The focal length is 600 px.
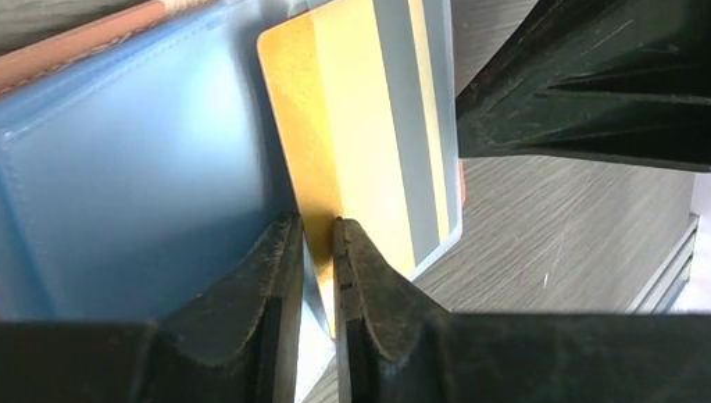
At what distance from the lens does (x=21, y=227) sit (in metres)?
0.094

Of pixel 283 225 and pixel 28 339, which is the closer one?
pixel 28 339

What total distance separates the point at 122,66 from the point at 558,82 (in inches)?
4.54

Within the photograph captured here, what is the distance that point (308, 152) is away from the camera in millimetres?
138

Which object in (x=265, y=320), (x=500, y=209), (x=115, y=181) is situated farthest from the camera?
(x=500, y=209)

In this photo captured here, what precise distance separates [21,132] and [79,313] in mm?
34

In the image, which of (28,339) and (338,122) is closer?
(28,339)

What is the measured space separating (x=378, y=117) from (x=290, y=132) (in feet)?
0.095

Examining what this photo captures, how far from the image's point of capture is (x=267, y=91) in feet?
0.417

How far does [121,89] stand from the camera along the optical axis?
0.103m

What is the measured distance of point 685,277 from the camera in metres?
0.634

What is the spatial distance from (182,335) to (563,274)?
294 mm

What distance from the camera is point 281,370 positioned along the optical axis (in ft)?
0.306

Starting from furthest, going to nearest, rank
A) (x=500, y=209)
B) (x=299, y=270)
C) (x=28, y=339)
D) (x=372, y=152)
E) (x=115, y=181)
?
(x=500, y=209)
(x=372, y=152)
(x=299, y=270)
(x=115, y=181)
(x=28, y=339)

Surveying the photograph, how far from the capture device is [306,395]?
18.0cm

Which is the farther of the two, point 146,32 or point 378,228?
point 378,228

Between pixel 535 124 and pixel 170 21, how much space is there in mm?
109

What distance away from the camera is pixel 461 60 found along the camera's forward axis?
0.207m

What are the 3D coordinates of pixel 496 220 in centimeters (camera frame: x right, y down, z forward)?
(5.8, 0.7, 25.5)

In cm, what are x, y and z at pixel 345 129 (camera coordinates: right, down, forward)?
(-0.3, -1.7, 14.5)

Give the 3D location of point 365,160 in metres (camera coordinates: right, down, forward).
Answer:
(0.002, -0.011, 0.153)

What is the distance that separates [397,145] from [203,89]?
6.2 centimetres

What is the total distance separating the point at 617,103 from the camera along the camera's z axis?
0.548 ft
